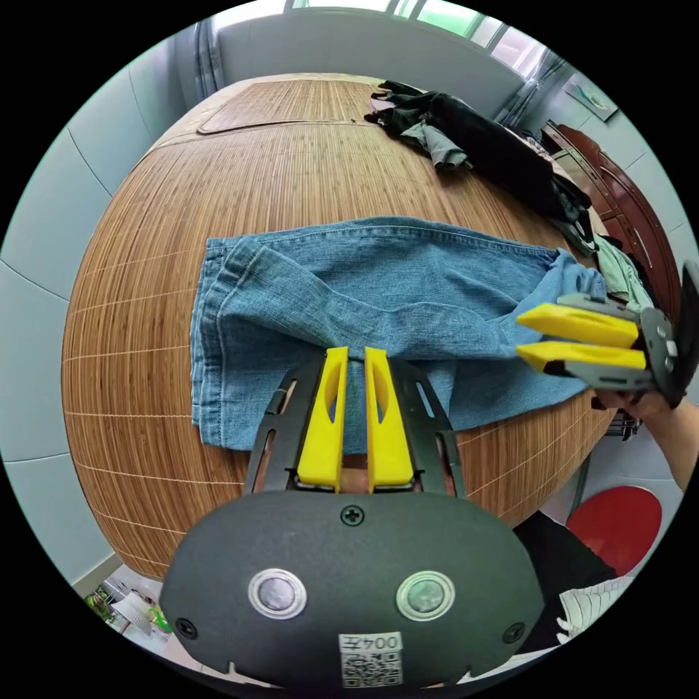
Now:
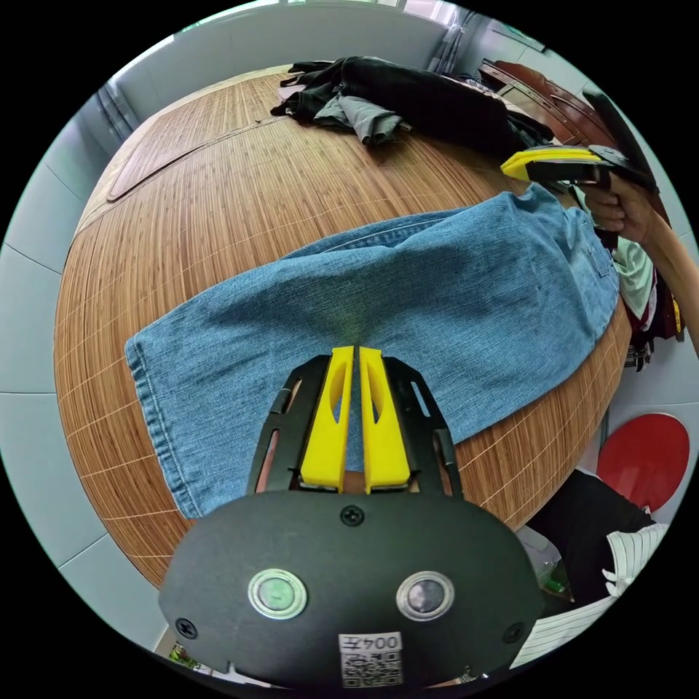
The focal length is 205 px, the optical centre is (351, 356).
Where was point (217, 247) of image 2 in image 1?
[308, 198]
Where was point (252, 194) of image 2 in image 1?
[343, 172]
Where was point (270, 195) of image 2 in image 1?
[358, 177]
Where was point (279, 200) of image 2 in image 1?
[365, 183]
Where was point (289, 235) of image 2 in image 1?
[369, 209]
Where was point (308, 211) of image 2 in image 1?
[386, 198]
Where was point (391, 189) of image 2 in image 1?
[449, 207]
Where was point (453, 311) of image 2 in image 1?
[482, 302]
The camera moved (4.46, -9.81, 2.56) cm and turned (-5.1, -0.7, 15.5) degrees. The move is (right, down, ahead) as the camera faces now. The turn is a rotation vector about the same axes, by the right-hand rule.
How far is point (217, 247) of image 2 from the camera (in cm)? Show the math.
Match in image 1: (308, 198)
Lens distortion: too large to triangulate
Depth: about 21.1 cm
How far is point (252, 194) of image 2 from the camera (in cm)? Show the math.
Match in image 1: (343, 172)
Lens distortion: too large to triangulate
Depth: about 22.1 cm
